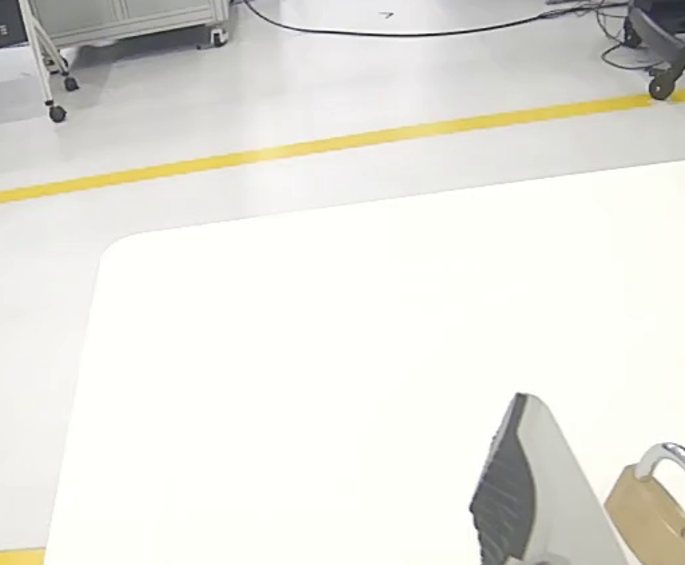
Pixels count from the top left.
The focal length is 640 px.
Depth of point 550,564 from the viewer? Tell me briefly.
Answer:
The depth is 90 mm.
Give the depth of point 596,337 relative to the camera. Tell me briefly.
Answer:
Looks like 412 mm.
Length of the straight line joining point 596,337 and point 152,166? Tell me briefly.
Answer:
I'd say 1958 mm.
depth of point 26,347
Tell me briefly.
Answer:
About 1434 mm.
How much distance lies between point 620,327 and point 26,347, point to point? Tell me briefly.
Answer:
roughly 1376 mm
How far away does point 152,166 sit from the point where this was shot? Tell me briefly.
Answer:
Maybe 2154 mm.
Seen from the camera, which is farther off, point 393,355 or point 362,20? Tell me briefly.
Answer:
Point 362,20, it's more distant.
What is the depth value of point 620,327? Tell me briefly.
Answer:
It's roughly 418 mm from the lens.
